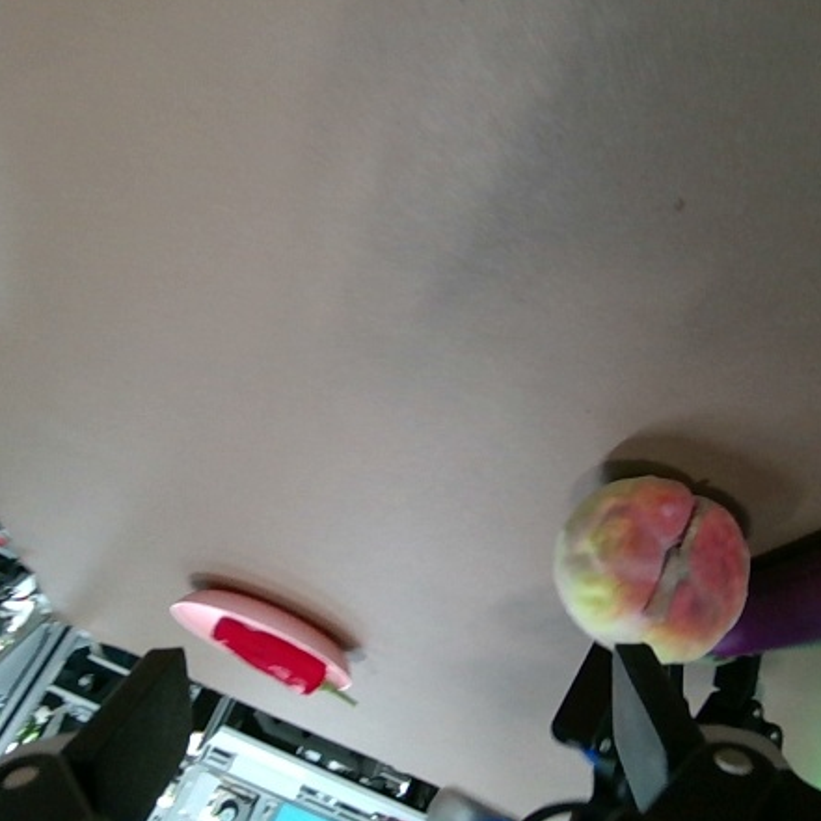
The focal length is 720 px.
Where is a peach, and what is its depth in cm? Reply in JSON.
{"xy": [654, 561], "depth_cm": 28.2}
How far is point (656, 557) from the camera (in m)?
0.283
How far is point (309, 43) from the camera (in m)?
0.204
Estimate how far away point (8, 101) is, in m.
0.264
